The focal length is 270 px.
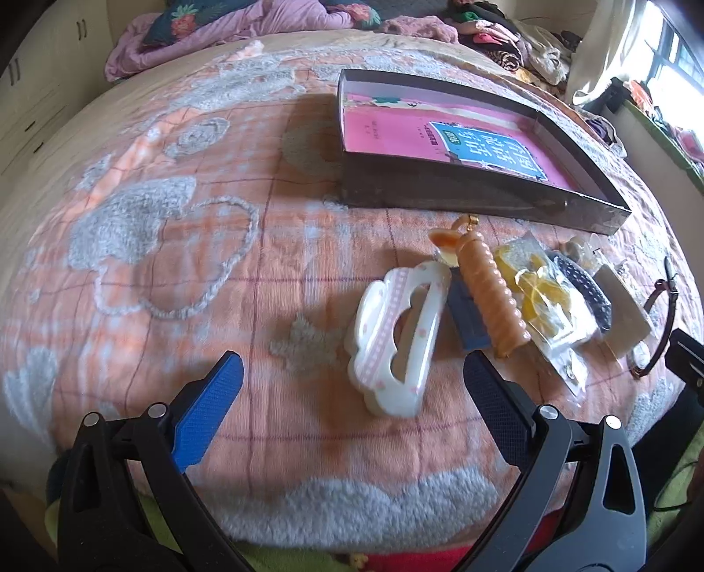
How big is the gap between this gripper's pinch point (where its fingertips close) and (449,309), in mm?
57

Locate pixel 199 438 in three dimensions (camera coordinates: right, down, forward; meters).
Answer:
(-0.049, 0.051, 0.067)

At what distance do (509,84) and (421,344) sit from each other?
763 mm

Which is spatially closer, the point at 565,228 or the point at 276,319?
the point at 276,319

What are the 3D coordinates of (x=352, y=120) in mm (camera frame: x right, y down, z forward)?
(1, -161, 239)

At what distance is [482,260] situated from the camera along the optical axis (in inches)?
4.61

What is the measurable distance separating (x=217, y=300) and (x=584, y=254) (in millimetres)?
257

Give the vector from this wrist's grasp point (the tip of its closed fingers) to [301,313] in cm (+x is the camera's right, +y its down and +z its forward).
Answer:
(-2.5, -1.8, 0.3)

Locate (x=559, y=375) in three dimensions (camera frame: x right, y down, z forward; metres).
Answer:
(0.111, 0.051, 0.107)

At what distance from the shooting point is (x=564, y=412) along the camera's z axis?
0.109 meters

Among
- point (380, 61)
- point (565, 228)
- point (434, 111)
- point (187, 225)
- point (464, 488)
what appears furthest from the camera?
point (380, 61)

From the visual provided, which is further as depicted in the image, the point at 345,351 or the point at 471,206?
the point at 471,206

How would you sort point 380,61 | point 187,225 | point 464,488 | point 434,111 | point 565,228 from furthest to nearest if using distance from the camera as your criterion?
1. point 380,61
2. point 434,111
3. point 565,228
4. point 187,225
5. point 464,488

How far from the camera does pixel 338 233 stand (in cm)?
15.7

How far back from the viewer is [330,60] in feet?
1.376

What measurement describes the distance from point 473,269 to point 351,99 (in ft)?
0.899

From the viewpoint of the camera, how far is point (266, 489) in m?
0.090

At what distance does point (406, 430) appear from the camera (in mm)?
107

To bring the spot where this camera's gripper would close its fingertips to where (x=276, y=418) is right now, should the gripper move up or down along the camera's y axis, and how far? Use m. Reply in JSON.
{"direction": "down", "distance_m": 0.027}

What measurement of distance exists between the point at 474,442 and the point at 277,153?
9.49 inches

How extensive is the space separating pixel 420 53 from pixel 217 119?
67.4 cm

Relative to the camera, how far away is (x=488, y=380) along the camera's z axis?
8.7 centimetres

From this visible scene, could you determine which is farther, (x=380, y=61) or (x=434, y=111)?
(x=380, y=61)

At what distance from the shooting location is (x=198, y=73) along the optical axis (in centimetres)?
39.5

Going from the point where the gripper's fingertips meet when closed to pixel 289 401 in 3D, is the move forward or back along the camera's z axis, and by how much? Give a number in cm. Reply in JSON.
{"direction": "back", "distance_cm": 1.8}

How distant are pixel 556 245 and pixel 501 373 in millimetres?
135

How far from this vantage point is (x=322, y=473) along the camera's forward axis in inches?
3.79
